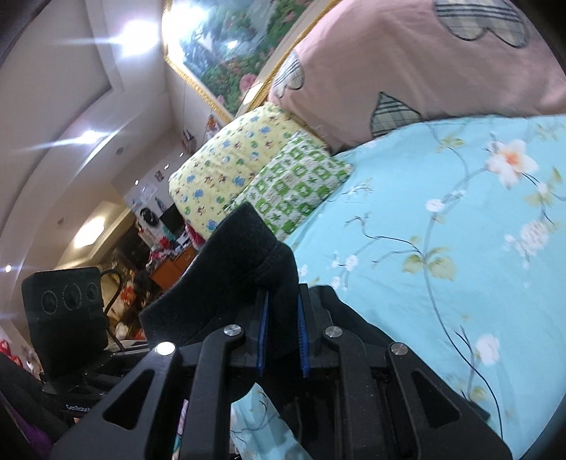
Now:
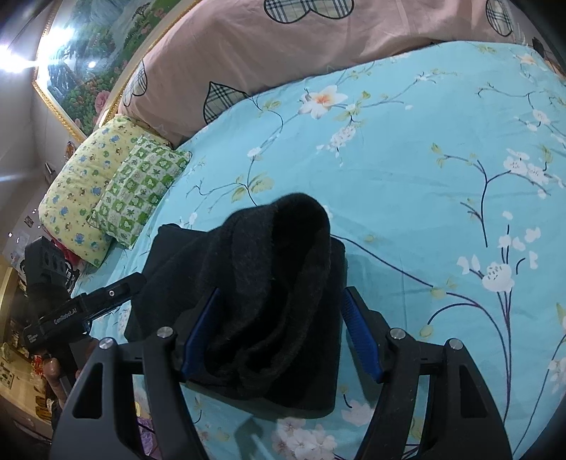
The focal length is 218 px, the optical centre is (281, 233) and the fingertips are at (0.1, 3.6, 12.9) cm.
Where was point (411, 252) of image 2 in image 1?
out of view
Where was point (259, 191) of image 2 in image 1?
[438, 277]
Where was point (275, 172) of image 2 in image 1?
[459, 255]
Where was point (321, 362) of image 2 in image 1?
out of view
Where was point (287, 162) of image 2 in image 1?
[474, 246]
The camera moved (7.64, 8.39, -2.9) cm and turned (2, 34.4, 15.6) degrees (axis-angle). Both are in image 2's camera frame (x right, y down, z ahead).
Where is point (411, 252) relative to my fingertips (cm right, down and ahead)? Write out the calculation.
In image 1: out of view, so can't triangulate
Depth ≈ 13.3 cm
Right of the camera ≈ 9.1 cm
Down from the camera ≈ 1.3 cm
Offset = (right, down, depth) - fingertips = (9.1, 1.3, 13.3) - (0.1, 3.6, 12.9) = (9.0, -2.3, 0.4) cm
Is that point where the fingertips would close? no
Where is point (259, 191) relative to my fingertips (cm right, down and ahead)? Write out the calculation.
In image 1: (438, 277)
Lens distortion: large, but it has little effect on this depth
With the camera's turn undone = (438, 277) rotated by (-2, -34.4, -15.6) degrees = (293, 256)
Parallax in y = 256 - 191 = 65 px
Pixels from centre = 256 - 233 = 23 px
Depth = (focal length · move down - pixels from centre · move ahead) / parallax = (218 · 8.39 - 23 · (-2.9)) / 65 = (1829.02 - (-66.7)) / 65 = 1895.72 / 65 = 29.2 cm
Right of the camera ≈ -3.1 cm
Down from the camera ≈ -5.6 cm
Offset = (right, down, depth) - fingertips = (-3.1, -5.6, 29.2) - (0.1, 3.6, 12.9) = (-3.2, -9.2, 16.3) cm
Is that point where the fingertips would close? no
